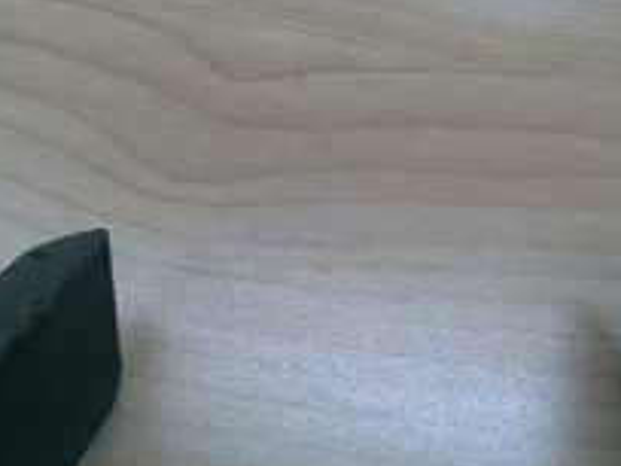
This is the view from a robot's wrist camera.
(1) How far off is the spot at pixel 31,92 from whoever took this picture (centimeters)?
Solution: Approx. 13.0 cm
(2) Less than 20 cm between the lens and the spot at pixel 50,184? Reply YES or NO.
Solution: YES
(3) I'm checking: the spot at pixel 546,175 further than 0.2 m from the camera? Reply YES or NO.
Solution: NO
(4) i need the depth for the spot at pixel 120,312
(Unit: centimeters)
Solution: Approx. 10.7 cm
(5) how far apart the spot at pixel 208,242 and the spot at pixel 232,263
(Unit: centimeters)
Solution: Approx. 0.6 cm
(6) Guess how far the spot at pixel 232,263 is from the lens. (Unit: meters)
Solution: Approx. 0.112 m
